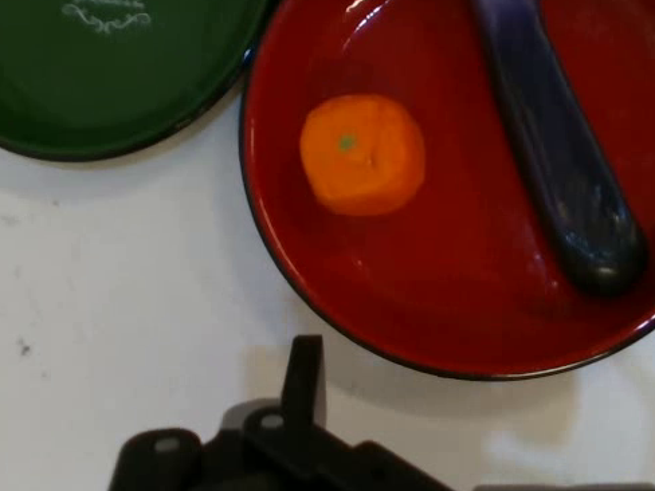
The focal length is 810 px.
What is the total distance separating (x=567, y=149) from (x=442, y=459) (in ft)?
0.558

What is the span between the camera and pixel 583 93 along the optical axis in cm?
41.6

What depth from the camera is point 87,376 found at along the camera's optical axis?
46.4 cm

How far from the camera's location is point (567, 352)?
38.0cm

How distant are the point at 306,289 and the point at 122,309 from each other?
12.0cm

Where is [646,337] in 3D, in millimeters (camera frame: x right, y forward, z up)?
(159, 406, -46)

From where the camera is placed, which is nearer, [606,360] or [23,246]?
[606,360]

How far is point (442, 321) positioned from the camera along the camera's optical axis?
1.380ft

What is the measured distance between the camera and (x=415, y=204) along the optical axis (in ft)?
1.415

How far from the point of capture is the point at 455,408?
1.387 ft

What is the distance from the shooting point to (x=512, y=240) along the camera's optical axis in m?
0.419

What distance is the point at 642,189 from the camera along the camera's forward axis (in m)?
0.408

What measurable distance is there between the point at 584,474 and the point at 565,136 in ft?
0.553

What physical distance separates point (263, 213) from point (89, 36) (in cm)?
16.1

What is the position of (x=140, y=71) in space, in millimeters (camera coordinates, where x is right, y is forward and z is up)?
(-107, 466, 100)

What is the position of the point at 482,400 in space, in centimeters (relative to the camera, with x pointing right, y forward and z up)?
(8.0, 42.0, -8.0)

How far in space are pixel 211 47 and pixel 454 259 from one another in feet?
0.596

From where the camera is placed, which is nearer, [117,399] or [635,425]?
[635,425]

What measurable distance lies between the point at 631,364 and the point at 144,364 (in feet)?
0.848

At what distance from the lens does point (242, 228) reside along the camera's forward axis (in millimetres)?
451
